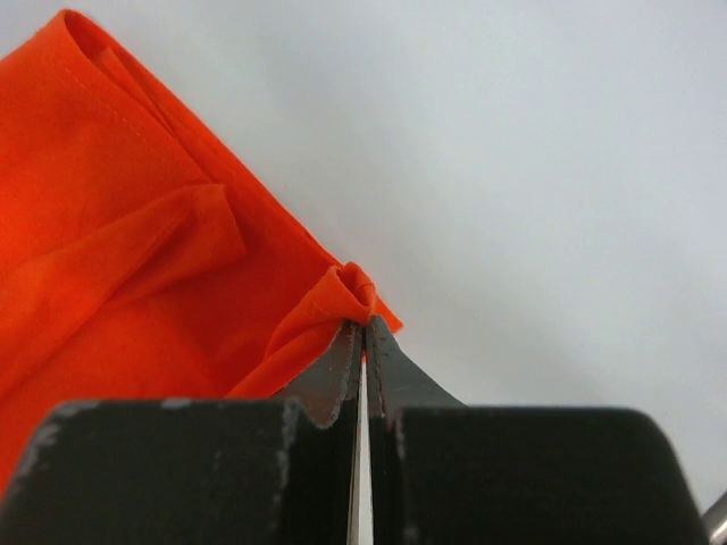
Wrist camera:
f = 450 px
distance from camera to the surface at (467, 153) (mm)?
About 224mm

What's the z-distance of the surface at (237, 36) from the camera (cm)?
About 20.9cm

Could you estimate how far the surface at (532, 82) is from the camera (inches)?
About 8.8in

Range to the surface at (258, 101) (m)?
About 0.213m

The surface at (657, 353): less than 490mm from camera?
Yes

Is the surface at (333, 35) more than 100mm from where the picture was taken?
Yes

